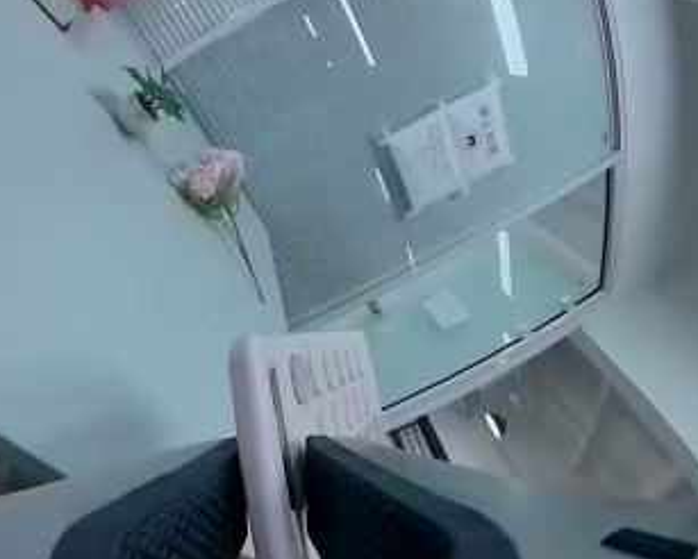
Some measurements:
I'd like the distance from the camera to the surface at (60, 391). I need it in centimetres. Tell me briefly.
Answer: The range from the camera to the surface at (60, 391) is 14.6 centimetres.
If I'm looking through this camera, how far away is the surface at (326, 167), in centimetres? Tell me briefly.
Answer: The distance from the camera to the surface at (326, 167) is 115.5 centimetres.
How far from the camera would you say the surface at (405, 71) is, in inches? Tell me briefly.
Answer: The estimated depth of the surface at (405, 71) from the camera is 41.5 inches.
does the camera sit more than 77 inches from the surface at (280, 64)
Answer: No.
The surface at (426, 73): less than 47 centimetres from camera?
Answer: No.
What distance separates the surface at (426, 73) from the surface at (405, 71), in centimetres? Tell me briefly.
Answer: The distance separating the surface at (426, 73) and the surface at (405, 71) is roughly 7.8 centimetres.
